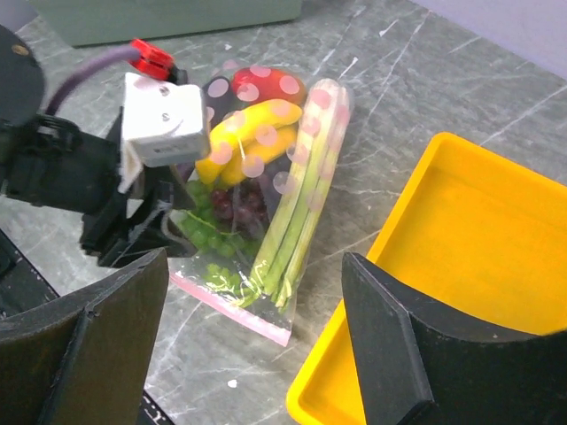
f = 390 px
Operator: Range to the red pepper near <264, 81>?
A) 209.0 centimeters
B) 97.2 centimeters
C) 45.2 centimeters
D) 449.4 centimeters
Robot: C) 45.2 centimeters
Operator: Range to point <130, 313>?
A) 10.9 centimeters
B) 23.3 centimeters
Robot: A) 10.9 centimeters
Operator: Range to point <4, 270>?
A) 101.9 centimeters
B) 216.8 centimeters
C) 47.9 centimeters
Robot: C) 47.9 centimeters
Operator: Range to point <234, 209>?
A) 82.8 centimeters
B) 43.6 centimeters
Robot: B) 43.6 centimeters
